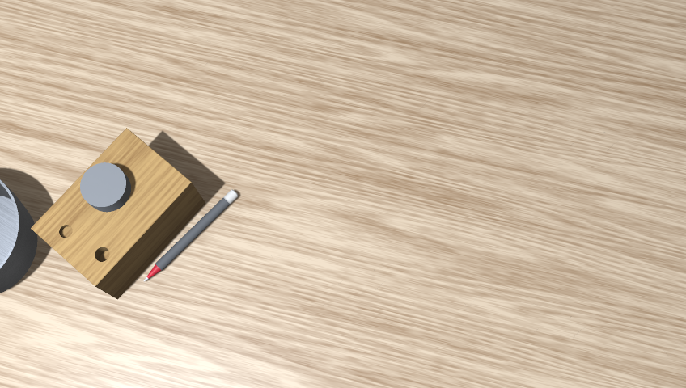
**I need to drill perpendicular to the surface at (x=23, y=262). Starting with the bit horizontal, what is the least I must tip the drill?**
Around 7 deg.

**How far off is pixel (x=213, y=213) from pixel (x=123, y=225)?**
Around 10 cm.

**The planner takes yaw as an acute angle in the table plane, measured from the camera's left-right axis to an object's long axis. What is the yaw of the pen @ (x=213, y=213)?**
Around 46 deg.

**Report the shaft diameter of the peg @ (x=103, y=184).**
Around 4 cm.

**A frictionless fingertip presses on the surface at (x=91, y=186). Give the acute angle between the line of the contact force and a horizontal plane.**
Around 90 deg.

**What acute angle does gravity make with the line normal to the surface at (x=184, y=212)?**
Around 90 deg.

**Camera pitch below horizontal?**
Around 74 deg.

